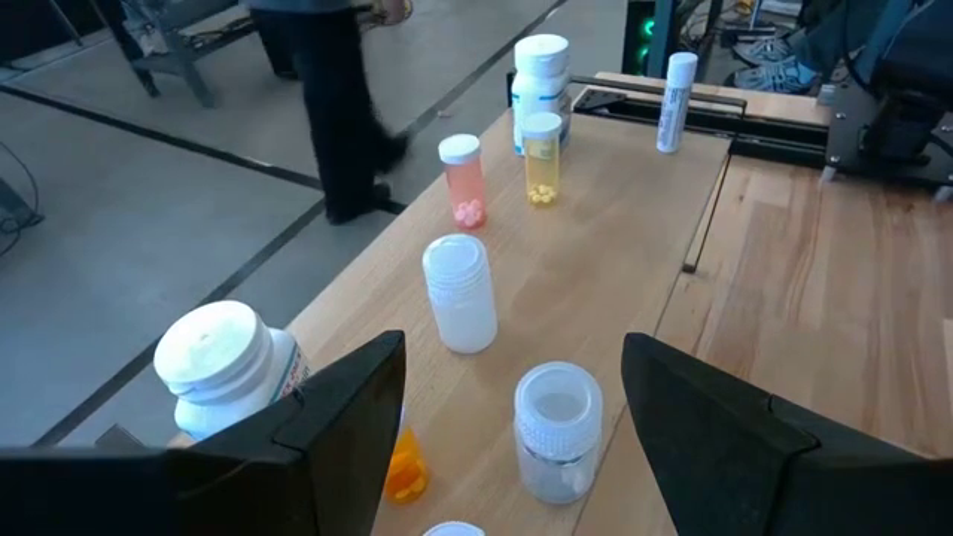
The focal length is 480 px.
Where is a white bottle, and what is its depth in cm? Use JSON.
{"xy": [230, 364], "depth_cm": 17.4}
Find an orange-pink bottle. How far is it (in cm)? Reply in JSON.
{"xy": [457, 148], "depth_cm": 30.7}
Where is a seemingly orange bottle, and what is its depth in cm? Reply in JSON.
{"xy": [405, 484], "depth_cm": 21.2}
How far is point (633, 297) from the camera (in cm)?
28.3
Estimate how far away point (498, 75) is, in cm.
291.7
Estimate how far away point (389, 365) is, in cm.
8.8
